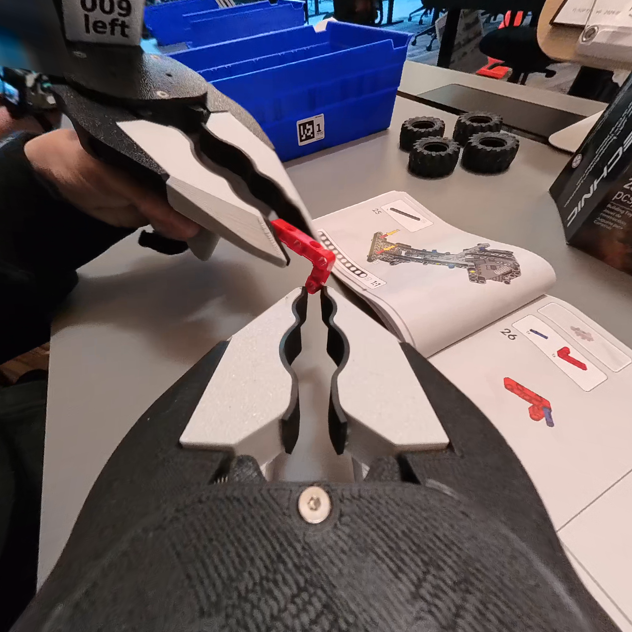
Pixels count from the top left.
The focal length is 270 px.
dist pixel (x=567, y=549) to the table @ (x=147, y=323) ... 29.1 cm
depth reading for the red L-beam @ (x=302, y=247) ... 13.6 cm
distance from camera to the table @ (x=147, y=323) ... 22.7 cm
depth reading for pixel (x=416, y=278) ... 20.5 cm
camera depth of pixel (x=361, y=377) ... 8.1 cm
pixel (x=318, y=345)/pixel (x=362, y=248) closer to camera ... Pixel (x=318, y=345)
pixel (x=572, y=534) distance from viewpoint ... 12.8 cm
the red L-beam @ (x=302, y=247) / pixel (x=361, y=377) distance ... 7.8 cm
